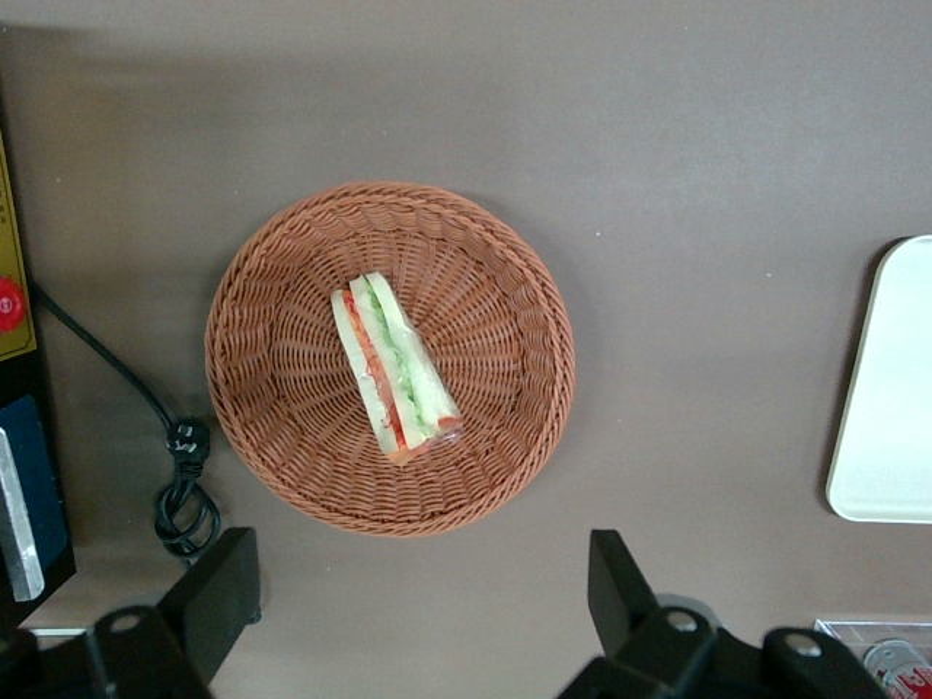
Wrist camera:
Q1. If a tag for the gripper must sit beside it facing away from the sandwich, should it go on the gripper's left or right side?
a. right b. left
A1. a

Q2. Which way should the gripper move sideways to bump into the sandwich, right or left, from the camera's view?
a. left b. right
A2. a

